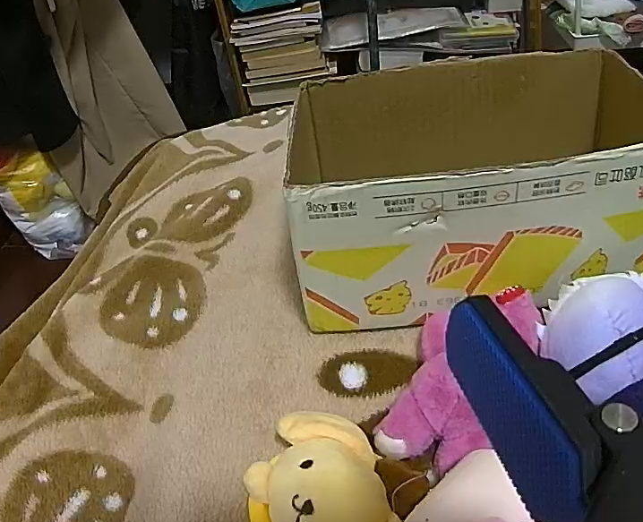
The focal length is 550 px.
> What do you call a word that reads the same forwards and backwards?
A palindrome
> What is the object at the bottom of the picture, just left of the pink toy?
It is a yellow plush animal with a stitched smile.
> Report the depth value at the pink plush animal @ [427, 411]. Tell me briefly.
Estimated at 10.8in.
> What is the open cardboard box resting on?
A fuzzy patterned blanket
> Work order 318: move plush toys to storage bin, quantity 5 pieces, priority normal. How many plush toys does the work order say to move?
5 pieces
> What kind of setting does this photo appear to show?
A cluttered room in a home
